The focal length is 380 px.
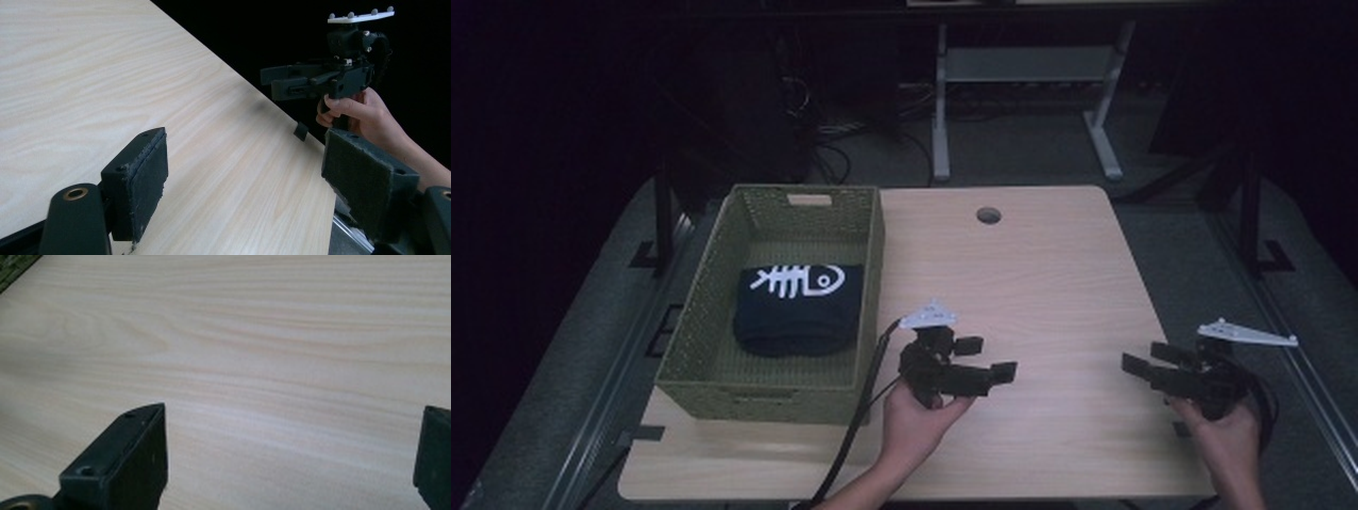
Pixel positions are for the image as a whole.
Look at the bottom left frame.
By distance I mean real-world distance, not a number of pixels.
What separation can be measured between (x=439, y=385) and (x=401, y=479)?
0.153 feet

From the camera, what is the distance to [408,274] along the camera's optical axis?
20.1 centimetres

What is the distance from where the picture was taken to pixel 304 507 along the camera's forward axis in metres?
0.14

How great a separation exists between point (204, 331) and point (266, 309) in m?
0.04

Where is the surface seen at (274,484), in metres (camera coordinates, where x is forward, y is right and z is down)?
(0.155, 0.021, 0.043)

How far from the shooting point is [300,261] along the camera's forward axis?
0.24m

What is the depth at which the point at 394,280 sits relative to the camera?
203 millimetres

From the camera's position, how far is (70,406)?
240 millimetres

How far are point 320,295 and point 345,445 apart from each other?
0.10m

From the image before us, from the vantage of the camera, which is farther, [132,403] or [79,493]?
[132,403]

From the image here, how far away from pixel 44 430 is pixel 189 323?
0.362ft

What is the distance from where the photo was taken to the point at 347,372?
0.18 metres

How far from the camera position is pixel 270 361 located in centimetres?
20.0

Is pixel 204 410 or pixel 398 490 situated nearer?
pixel 398 490

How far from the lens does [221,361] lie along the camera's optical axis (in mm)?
215

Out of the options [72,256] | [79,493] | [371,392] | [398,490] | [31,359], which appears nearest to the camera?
[79,493]

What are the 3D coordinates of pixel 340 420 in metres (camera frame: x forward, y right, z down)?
(0.162, 0.051, 0.017)

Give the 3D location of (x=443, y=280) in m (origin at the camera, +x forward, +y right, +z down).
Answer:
(0.190, 0.113, -0.053)

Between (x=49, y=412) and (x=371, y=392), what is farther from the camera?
(x=49, y=412)

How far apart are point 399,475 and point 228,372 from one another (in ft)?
0.34

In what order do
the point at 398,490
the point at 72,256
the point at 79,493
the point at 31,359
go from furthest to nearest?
the point at 72,256
the point at 31,359
the point at 398,490
the point at 79,493

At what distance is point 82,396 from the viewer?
242 mm

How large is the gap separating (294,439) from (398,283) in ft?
0.35
